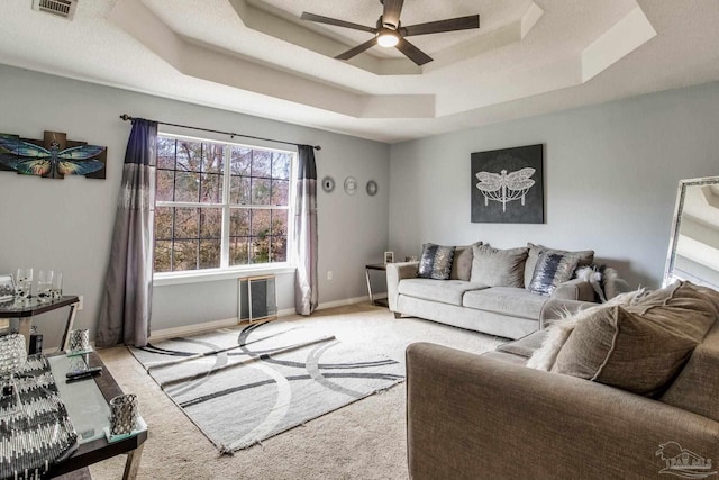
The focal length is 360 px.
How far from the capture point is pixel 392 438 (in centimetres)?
196

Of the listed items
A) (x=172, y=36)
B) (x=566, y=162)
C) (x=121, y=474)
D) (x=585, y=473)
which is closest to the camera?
(x=585, y=473)

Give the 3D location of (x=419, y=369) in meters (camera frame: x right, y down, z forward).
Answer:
(0.23, 0.50, 1.39)

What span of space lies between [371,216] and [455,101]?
209cm

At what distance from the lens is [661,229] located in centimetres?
339

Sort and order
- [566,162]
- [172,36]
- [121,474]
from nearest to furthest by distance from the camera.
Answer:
[121,474] < [172,36] < [566,162]

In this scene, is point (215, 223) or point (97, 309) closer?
point (97, 309)

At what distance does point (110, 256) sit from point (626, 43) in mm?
4578

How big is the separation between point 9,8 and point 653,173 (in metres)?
5.11

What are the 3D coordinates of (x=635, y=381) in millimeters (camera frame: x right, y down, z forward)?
(784, 402, 1027)

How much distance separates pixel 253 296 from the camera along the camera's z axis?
4.27 m

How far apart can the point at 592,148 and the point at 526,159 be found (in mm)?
667

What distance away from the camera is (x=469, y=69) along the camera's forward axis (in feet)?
11.4

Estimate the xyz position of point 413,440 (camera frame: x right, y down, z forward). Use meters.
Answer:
(0.22, 0.79, 1.43)

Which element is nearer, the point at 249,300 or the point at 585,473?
the point at 585,473

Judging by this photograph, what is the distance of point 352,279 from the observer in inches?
209

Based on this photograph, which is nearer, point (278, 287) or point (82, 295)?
point (82, 295)

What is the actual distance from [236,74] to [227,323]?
2621mm

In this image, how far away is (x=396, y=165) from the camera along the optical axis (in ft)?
18.7

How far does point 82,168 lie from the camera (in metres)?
3.23

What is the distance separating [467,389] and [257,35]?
9.58 feet

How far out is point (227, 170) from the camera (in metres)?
4.16

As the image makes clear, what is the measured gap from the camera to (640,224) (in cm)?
351
